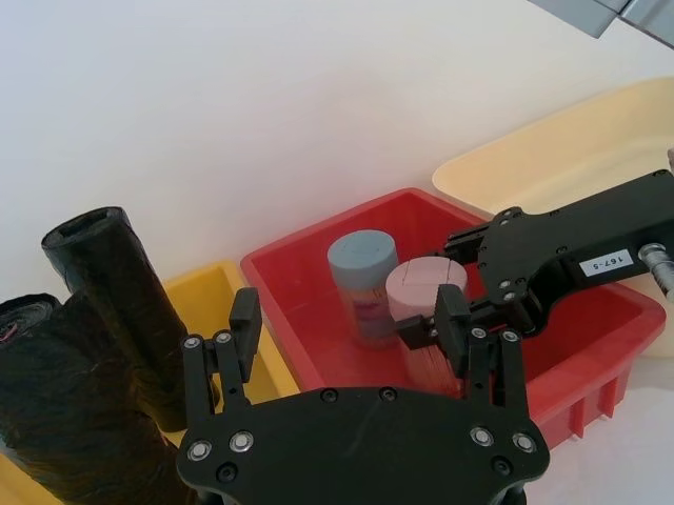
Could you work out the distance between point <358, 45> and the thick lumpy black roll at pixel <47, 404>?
Approx. 346 millimeters.

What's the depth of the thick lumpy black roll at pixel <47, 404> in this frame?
Approx. 156 millimeters.

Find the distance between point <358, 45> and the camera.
Approx. 366 millimeters.

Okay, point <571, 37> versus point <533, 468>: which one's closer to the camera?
Point <533, 468>.

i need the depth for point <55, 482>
Approx. 171 millimeters.

